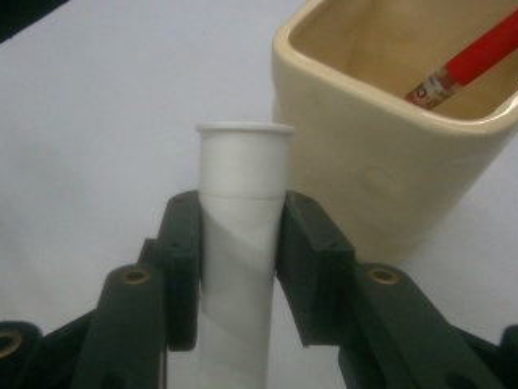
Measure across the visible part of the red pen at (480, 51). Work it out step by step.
Real size ≈ 1.1 cm
Endpoints: (473, 42), (491, 67)
Size in the image = √((491 − 473)² + (67 − 42)²) = 31 px
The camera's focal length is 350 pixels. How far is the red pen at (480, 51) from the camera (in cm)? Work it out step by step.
Distance from the camera = focal length × real size / size in the image = 350 × 1.1 / 31 = 12.4 cm
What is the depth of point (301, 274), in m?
0.07
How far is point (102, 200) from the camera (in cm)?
24.7
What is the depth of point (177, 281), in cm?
6.7
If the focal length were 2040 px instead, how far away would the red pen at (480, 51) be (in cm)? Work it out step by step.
Distance from the camera = focal length × real size / size in the image = 2040 × 1.1 / 31 = 72.4 cm
